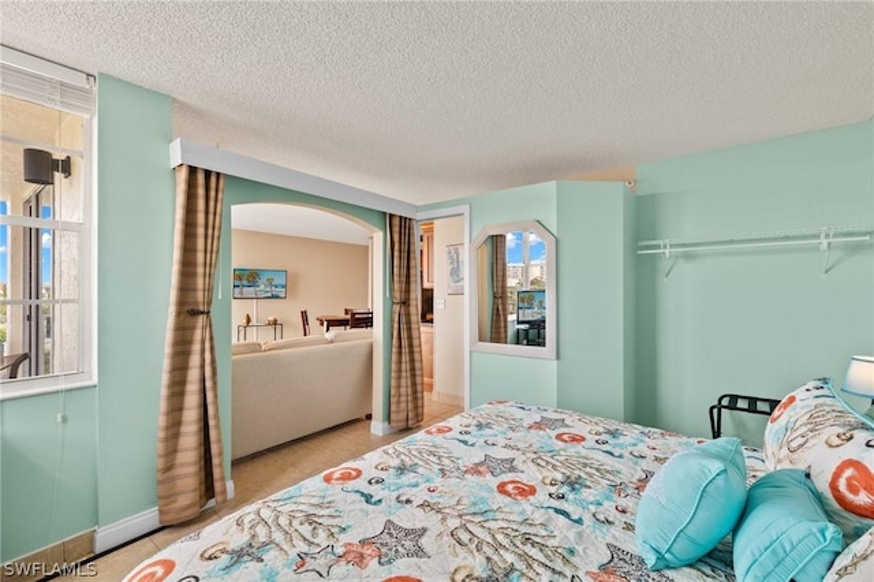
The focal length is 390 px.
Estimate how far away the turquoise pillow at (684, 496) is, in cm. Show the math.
Edges: (691, 445), (691, 564)
Physical size ≈ 31.5 cm
Size in pixels = 564 - 445 = 119 px
Distance from the camera = focal length * physical size / size in pixels = 390 * 31.5 / 119 = 103.2 cm
